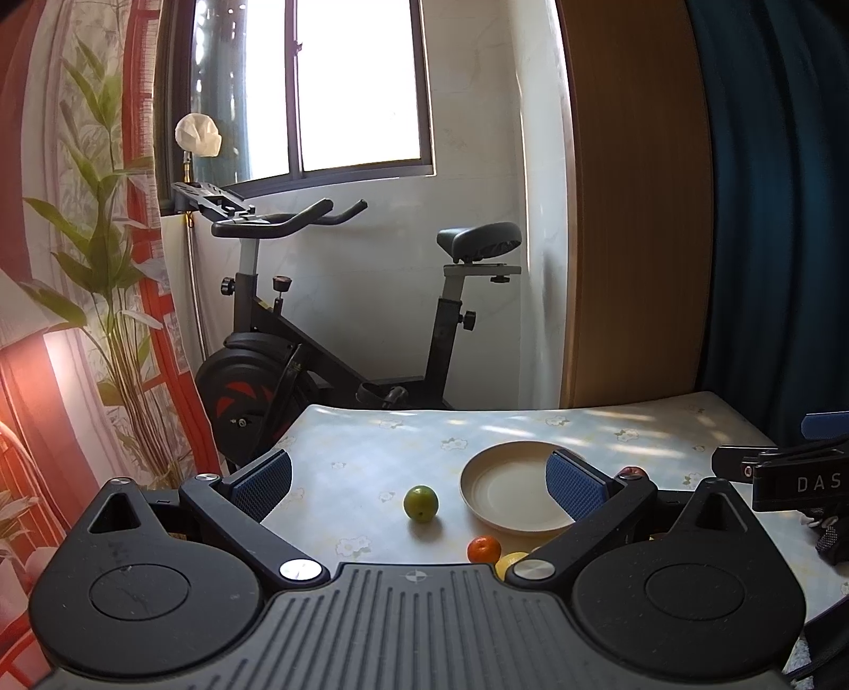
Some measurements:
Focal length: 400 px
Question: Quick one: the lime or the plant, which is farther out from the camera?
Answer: the plant

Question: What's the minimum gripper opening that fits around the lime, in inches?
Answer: 2 inches

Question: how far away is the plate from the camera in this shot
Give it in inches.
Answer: 21 inches

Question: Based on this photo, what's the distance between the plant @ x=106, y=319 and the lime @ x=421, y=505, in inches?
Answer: 26 inches

